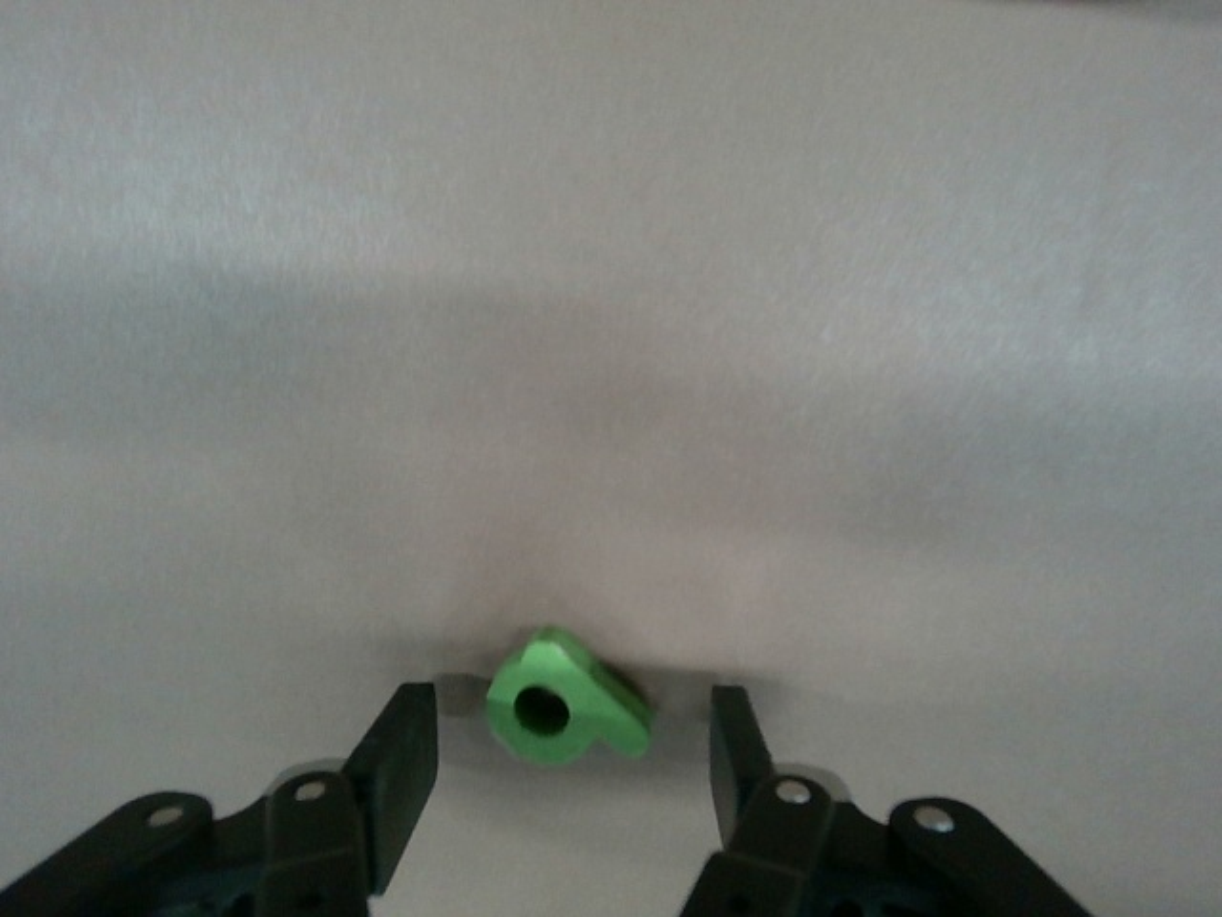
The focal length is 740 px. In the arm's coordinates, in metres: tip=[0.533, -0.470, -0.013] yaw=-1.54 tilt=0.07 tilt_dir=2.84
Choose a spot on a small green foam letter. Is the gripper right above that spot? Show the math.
Small green foam letter: at (564, 702)
Going straight down, the gripper lands at: (570, 746)
Offset right in the image ≈ -0.001 m
Offset up in the image ≈ 0.015 m
Image right, in the arm's axes = (cos(yaw), sin(yaw)) = (cos(-1.54), sin(-1.54)) = (0.031, -1.000)
Image up, in the arm's axes = (-sin(yaw), cos(yaw)) = (1.000, 0.031)
Move = offset right · image right + offset up · image up = -0.001 · (0.031, -1.000) + 0.015 · (1.000, 0.031) = (0.015, 0.001) m
Goal = tip + move = (0.533, -0.470) + (0.015, 0.001) = (0.548, -0.469) m
Distance to move = √(0.015² + 0.001²) = 0.015 m
Lined up (within 0.02 m)? 0.015 < 0.02, so yes
